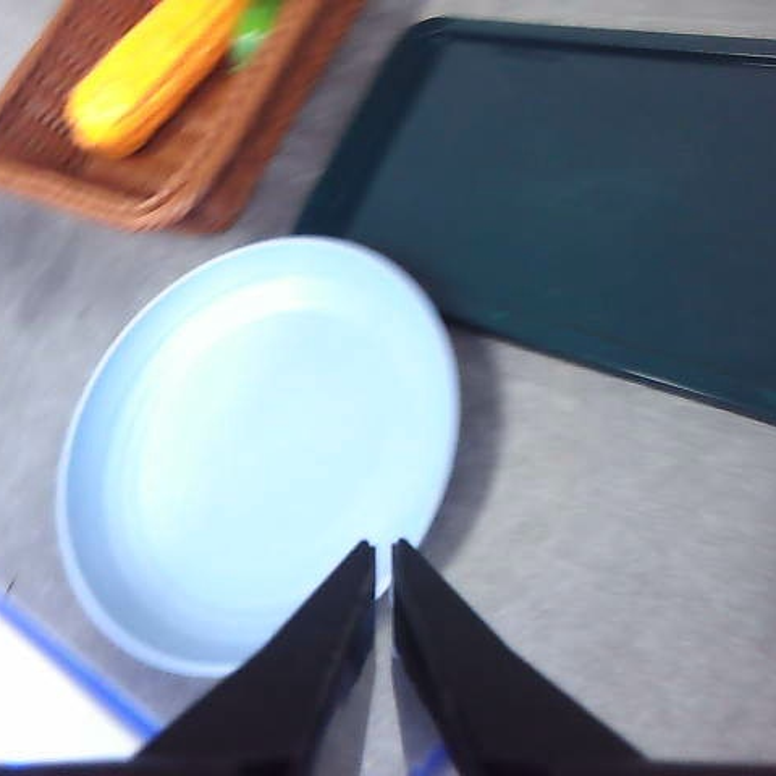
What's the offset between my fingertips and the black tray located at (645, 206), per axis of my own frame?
Right by 11.2cm, up by 3.1cm, forward by 21.2cm.
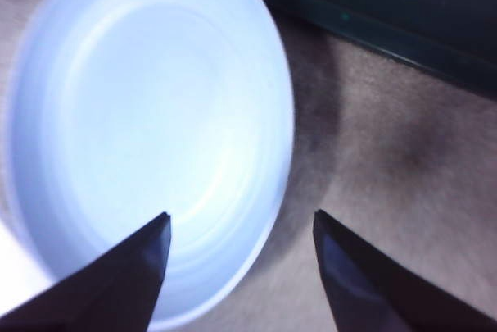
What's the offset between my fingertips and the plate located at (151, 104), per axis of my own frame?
Left by 5.3cm, up by 1.0cm, forward by 10.4cm.
